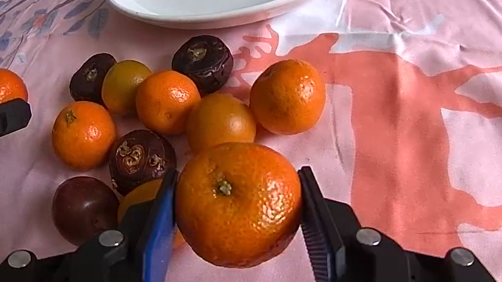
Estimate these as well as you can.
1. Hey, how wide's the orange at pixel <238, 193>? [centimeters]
Approximately 4.0 centimeters.
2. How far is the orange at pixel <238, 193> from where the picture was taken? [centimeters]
About 9.5 centimeters from the camera.
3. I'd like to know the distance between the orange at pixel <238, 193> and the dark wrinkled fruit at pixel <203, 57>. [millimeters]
Roughly 122 millimeters.
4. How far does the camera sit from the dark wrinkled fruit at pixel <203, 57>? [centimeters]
It's 20.2 centimeters away.
